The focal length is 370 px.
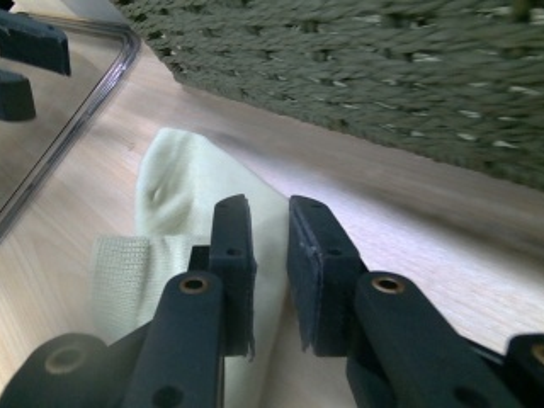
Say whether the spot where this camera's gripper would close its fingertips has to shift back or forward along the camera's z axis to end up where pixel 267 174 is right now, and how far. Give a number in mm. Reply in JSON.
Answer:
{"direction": "forward", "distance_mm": 49}

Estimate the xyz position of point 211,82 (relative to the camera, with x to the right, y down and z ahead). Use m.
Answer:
(-0.031, -0.063, 0.187)

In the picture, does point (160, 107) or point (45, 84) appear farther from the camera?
point (45, 84)

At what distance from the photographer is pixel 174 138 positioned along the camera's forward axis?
0.160m

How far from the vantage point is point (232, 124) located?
7.26 inches

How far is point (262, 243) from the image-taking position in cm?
11.1

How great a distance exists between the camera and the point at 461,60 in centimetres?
9.2

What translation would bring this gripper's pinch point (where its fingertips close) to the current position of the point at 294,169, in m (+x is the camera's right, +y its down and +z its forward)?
(0.012, -0.021, 0.045)

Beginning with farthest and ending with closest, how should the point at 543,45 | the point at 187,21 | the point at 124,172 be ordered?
the point at 124,172
the point at 187,21
the point at 543,45

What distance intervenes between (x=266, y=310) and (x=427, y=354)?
54mm

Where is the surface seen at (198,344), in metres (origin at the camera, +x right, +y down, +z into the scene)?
(-0.011, 0.021, 0.054)

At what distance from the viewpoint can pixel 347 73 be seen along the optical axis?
120 mm

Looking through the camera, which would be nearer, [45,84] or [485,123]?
[485,123]

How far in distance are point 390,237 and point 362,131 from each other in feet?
0.137

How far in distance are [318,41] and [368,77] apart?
19 mm

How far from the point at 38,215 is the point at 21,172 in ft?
0.176

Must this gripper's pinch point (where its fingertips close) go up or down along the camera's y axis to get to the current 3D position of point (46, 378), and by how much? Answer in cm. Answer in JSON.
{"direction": "down", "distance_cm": 1.8}

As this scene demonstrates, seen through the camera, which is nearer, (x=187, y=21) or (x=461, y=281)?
(x=461, y=281)

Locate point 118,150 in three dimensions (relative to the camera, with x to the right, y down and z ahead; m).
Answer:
(-0.093, -0.032, 0.215)

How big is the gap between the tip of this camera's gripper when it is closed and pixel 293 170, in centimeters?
5.0

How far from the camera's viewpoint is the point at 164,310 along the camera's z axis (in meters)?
0.060

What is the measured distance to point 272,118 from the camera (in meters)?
0.175

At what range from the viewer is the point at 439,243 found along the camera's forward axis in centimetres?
12.3

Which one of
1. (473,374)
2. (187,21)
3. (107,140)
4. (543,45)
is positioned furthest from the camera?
(107,140)

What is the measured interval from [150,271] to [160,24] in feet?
0.368

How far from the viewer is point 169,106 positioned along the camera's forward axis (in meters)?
0.213

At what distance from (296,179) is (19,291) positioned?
0.171 m
